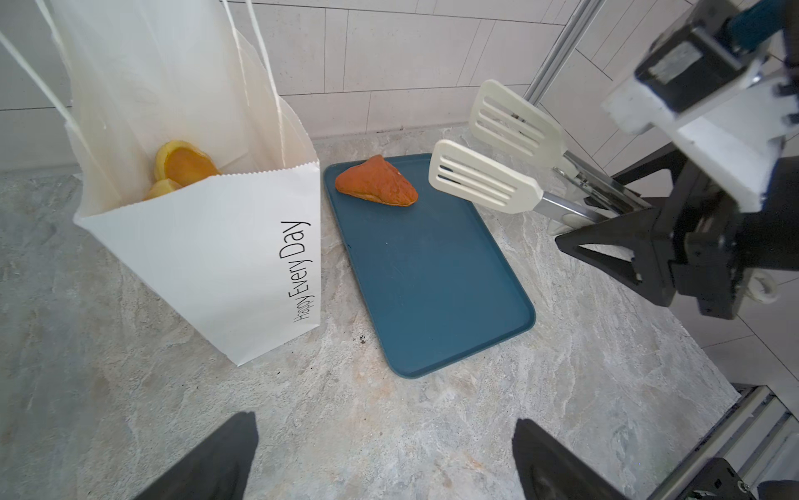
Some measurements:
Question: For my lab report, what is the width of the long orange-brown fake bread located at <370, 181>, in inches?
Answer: Edge to edge, the long orange-brown fake bread located at <370, 181> spans 2.9 inches.

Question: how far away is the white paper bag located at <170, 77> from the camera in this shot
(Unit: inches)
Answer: Seen from the camera, the white paper bag located at <170, 77> lies at a depth of 9.9 inches.

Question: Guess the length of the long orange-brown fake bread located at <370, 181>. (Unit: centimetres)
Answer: End to end, the long orange-brown fake bread located at <370, 181> spans about 12.5 centimetres.

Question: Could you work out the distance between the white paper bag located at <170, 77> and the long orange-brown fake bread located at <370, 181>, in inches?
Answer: The actual distance between the white paper bag located at <170, 77> and the long orange-brown fake bread located at <370, 181> is close to 11.2 inches.

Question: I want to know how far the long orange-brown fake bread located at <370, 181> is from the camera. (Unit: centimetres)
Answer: Along the camera's viewing axis, the long orange-brown fake bread located at <370, 181> is 48.3 centimetres out.

